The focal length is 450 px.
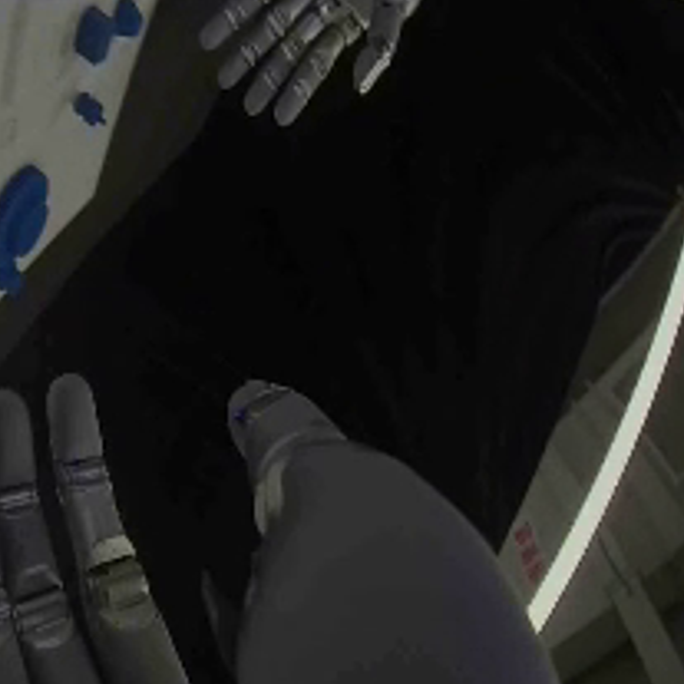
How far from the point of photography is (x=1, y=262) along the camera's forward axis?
259mm

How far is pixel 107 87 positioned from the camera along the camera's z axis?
0.320 metres

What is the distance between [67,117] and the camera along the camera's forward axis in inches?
11.02

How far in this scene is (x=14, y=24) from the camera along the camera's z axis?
16.5 cm

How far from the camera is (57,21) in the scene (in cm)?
19.8
